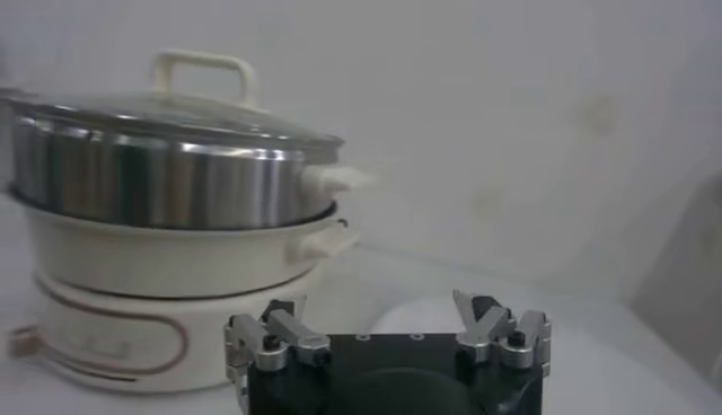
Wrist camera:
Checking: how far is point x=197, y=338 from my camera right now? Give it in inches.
11.3 inches.
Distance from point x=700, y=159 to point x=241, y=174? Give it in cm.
70.6 centimeters.
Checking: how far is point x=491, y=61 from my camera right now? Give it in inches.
24.6 inches.
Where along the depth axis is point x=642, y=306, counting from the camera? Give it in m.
0.652 meters.
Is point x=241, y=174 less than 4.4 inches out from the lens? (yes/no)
No.
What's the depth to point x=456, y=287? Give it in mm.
602 millimeters.
